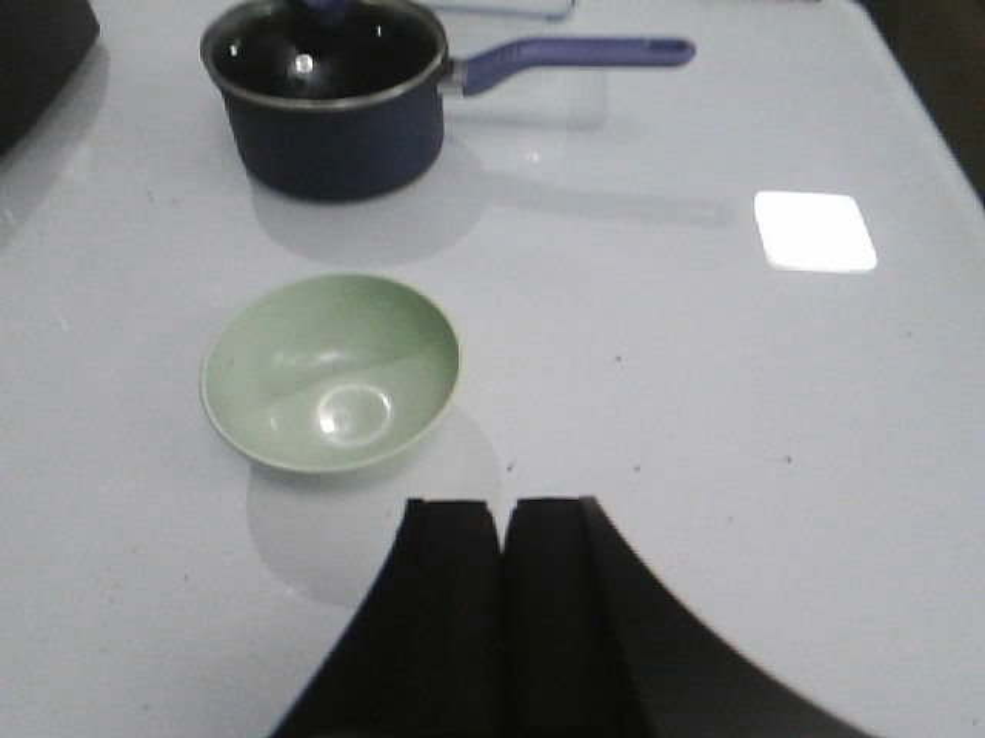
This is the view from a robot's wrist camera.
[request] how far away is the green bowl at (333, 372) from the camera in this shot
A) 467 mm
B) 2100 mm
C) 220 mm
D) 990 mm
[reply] A
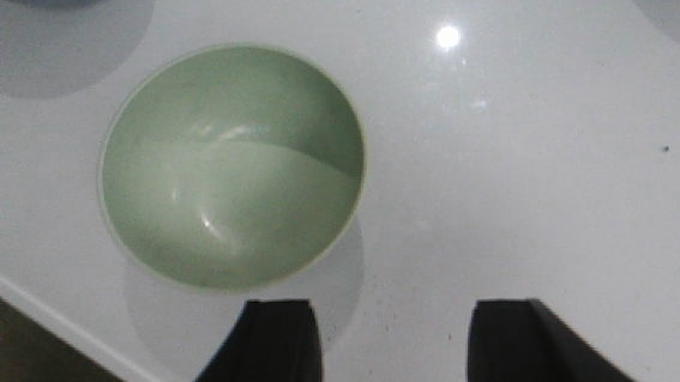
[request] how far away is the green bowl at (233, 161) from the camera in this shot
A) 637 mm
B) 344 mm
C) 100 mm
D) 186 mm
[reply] B
